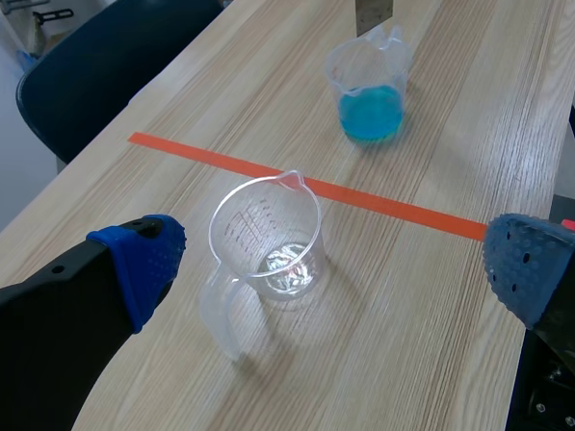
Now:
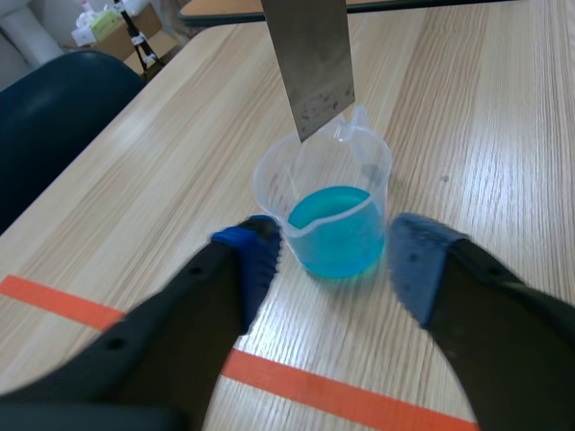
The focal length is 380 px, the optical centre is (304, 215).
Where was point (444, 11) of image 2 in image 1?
out of view
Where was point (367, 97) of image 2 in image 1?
[403, 30]
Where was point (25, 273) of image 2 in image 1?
[148, 131]
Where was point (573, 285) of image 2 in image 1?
[515, 151]
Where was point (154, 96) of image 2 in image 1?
[233, 17]
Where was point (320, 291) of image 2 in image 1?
[355, 147]
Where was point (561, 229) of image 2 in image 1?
[517, 121]
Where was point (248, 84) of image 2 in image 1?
[310, 13]
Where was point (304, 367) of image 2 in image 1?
[341, 184]
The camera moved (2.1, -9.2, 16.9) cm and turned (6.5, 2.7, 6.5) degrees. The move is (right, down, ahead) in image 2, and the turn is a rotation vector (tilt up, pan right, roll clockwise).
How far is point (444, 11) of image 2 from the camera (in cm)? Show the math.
In image 1: out of view, so can't triangulate
Depth ≈ 51.7 cm
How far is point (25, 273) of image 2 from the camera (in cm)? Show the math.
In image 1: (148, 131)
Lens distortion: small
With the camera's turn undone = (148, 131) rotated by (-6.5, -2.7, -6.5) degrees = (123, 193)
Shift in x = 123 − 25 = 98 px
Pixels from centre = 123 − 304 = -181 px
Depth = (focal length × move right − pixels from centre × move ahead) ÷ shift = (380 × 2.1 − (-181) × 16.9) ÷ 98 = (798 − (-3058.9)) ÷ 98 = 3856.9 ÷ 98 = 39.4 cm
